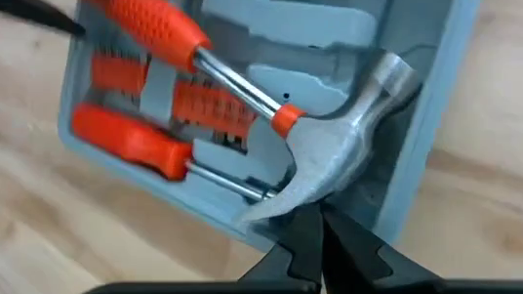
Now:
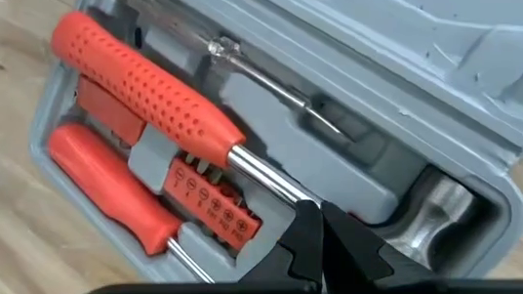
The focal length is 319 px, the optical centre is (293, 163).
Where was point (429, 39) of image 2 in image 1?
out of view
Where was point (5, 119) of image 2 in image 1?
[43, 88]
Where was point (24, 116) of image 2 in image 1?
[58, 79]
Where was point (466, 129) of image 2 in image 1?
out of view
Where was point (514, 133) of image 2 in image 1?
out of view
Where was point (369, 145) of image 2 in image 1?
out of view
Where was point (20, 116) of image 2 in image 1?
[54, 81]
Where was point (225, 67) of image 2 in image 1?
out of view
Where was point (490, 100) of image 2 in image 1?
out of view
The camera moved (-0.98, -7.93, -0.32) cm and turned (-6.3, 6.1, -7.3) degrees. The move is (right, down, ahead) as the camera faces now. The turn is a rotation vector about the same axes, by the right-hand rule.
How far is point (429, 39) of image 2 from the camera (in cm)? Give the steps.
In image 1: out of view, so can't triangulate
Estimated depth ~ 11.4 cm
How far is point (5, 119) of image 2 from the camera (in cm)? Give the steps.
In image 1: (43, 88)
Lens distortion: small
Corrected for the turn = (43, 88) rotated by (6.3, -6.1, 7.3) degrees = (-13, 2)
Shift in y = 2 - 119 = -117 px
Pixels from centre = 2 - 163 = -161 px
Depth = (focal length * move down - pixels from centre * move ahead) / shift = (319 * (-7.93) - (-161) * (-0.32)) / (-117) = (-2529.67 - 51.52) / (-117) = -2581.19 / (-117) = 22.1 cm
